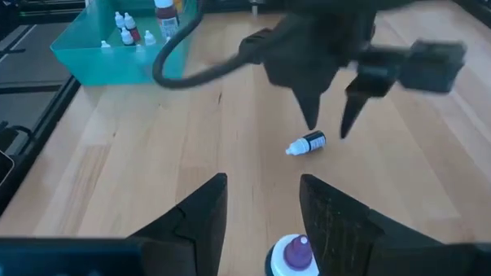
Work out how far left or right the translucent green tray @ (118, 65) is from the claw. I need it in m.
left 0.191 meters

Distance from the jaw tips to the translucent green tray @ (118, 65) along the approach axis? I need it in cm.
31.3 centimeters

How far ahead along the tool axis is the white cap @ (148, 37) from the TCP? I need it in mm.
368 millimeters

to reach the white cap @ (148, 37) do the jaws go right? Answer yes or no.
no

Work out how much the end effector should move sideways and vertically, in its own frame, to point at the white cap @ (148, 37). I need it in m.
left 0.159 meters, up 0.070 meters

